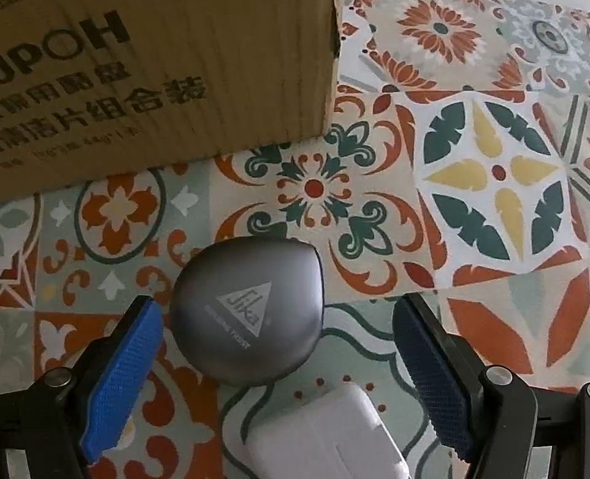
The triangle logo at pixel (248, 318) and the tall cardboard box at pixel (117, 22): which one is nearer to the camera?
The tall cardboard box

The point at (207, 381) and the white power adapter at pixel (325, 452): which one is nearer to the camera?
The white power adapter at pixel (325, 452)

The point at (129, 391) and the point at (367, 139): which one is nearer to the camera?
The point at (129, 391)

The point at (409, 305) and the point at (530, 66): which one is nearer to the camera?
The point at (409, 305)

